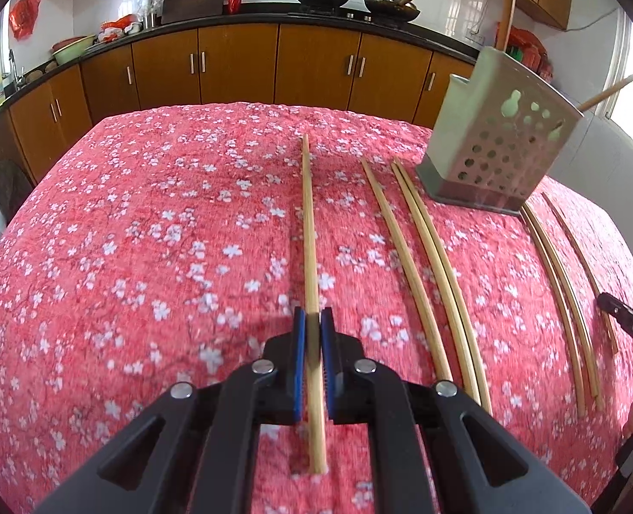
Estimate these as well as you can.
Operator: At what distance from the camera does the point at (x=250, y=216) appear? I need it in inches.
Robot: 7 inches
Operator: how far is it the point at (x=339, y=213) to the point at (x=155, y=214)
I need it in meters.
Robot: 0.13 meters
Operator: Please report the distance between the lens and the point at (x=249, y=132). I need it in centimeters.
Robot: 24 centimeters
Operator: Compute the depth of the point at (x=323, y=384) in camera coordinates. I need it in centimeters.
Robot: 11 centimeters
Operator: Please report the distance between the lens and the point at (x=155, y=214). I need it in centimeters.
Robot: 16 centimeters
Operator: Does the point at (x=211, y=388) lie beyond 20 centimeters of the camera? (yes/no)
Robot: no
